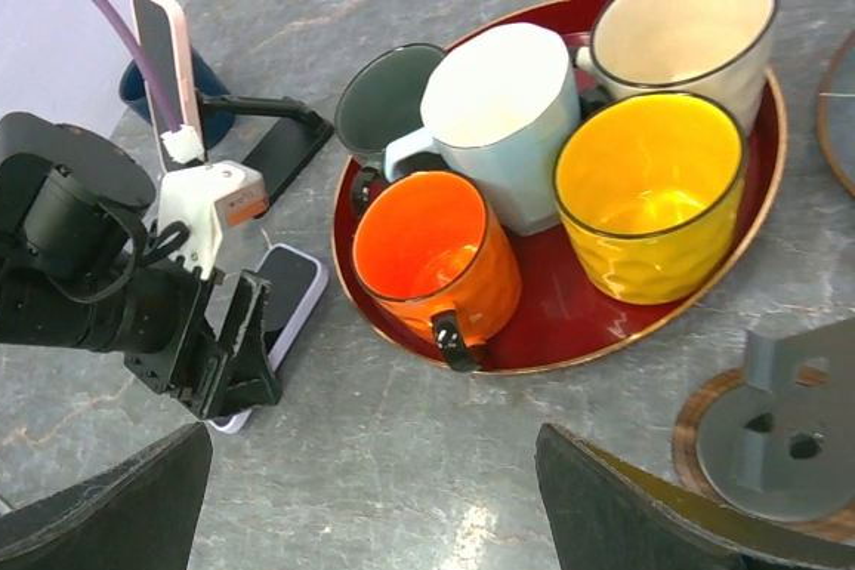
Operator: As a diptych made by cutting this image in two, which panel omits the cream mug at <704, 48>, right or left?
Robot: Left
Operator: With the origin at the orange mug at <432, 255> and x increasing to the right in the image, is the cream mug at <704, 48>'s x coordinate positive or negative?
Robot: Positive
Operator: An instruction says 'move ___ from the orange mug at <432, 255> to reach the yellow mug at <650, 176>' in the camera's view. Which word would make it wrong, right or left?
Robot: Left
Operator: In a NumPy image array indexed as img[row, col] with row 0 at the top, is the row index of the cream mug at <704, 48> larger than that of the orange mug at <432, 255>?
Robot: No
